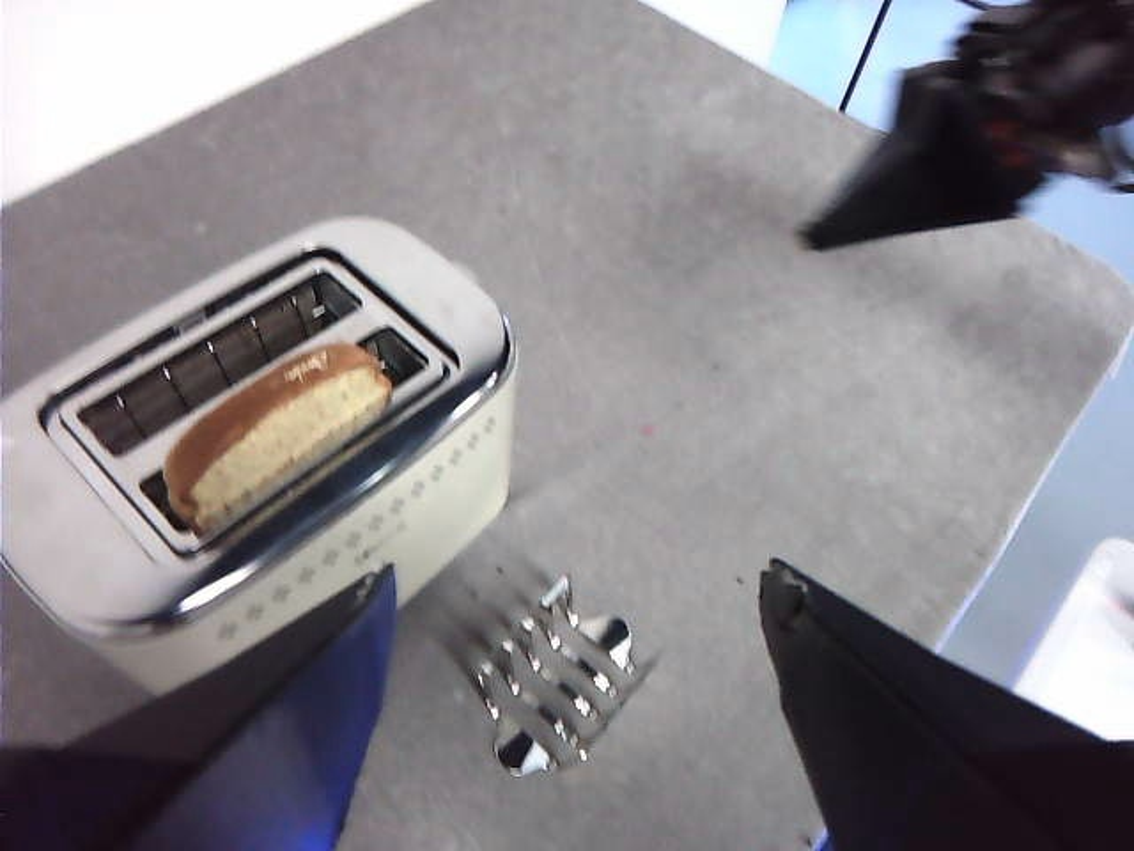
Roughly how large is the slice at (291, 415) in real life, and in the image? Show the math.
Actual size ≈ 10.5 cm
Edges: (171, 499), (375, 358)
Size in the image = √((375 - 171)² + (499 - 358)²) = 248 px
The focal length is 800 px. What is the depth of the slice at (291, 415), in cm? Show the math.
Distance from the camera = focal length × actual size / size in the image = 800 × 10.5 / 248 = 33.9 cm
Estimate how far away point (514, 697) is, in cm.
50.2
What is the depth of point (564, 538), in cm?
56.3
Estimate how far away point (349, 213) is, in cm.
70.4
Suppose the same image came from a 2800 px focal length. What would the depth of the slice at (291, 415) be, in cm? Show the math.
Distance from the camera = focal length × actual size / size in the image = 2800 × 10.5 / 248 = 118.5 cm
